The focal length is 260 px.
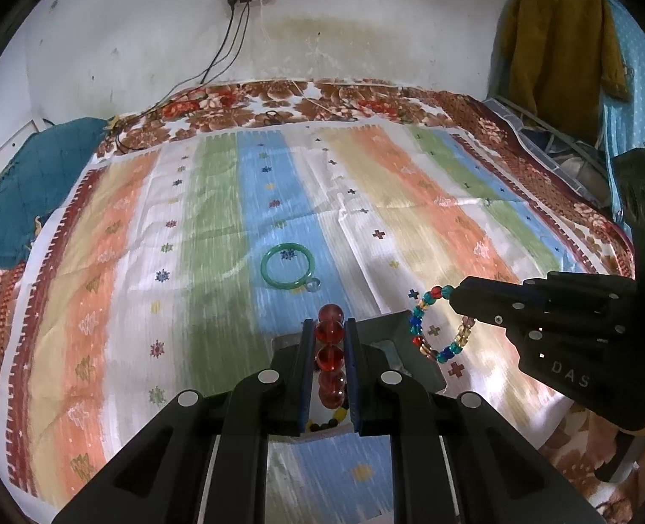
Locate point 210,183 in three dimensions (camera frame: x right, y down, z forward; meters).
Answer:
(-0.223, -0.156, 0.468)

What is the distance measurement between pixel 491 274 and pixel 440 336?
6.98 inches

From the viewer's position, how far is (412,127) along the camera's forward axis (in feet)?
2.452

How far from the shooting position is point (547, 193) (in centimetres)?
62.7

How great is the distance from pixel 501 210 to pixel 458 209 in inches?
5.80

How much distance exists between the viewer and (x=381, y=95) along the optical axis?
2.735 ft

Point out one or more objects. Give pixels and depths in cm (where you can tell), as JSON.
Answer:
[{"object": "multicoloured bead bracelet", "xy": [441, 324]}, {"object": "striped cloth", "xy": [409, 205], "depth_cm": 45.9}]

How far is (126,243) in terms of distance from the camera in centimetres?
35.3

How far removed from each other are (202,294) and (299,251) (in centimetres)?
14.9

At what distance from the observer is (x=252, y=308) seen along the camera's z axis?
0.308m

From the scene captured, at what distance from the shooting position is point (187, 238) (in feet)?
1.230

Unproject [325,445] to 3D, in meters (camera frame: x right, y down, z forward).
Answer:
(0.001, 0.176, 0.206)

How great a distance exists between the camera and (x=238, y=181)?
1.568 ft

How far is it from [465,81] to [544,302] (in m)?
1.330

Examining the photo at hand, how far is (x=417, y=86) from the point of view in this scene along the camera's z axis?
91.4 centimetres

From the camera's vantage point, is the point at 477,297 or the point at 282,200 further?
the point at 282,200

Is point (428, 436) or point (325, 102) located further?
point (325, 102)

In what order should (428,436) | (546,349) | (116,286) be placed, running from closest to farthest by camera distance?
(428,436), (546,349), (116,286)
